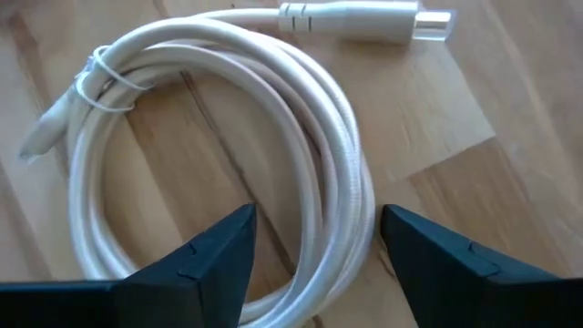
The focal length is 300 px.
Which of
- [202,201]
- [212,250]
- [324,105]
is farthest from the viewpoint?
[202,201]

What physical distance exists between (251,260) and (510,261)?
0.070 metres

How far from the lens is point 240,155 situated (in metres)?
0.116

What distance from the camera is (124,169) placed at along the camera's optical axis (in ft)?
0.411

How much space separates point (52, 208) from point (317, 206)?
4.81 inches

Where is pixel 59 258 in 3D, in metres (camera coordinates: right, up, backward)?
(-0.107, -0.042, -0.130)

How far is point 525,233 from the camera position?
100mm

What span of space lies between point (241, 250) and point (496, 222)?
0.087m

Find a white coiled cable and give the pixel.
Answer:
[229,137]

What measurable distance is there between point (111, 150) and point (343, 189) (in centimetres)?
10.1

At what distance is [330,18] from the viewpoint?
0.337 ft

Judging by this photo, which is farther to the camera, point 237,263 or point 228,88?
point 228,88

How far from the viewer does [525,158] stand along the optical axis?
9.8 centimetres

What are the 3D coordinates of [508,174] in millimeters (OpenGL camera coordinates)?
(72, -3, -99)

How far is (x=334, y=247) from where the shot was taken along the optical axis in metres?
0.095

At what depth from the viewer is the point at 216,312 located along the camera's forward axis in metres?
0.066

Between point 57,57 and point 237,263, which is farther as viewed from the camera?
point 57,57

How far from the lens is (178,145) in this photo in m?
0.121

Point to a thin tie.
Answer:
(106, 70)
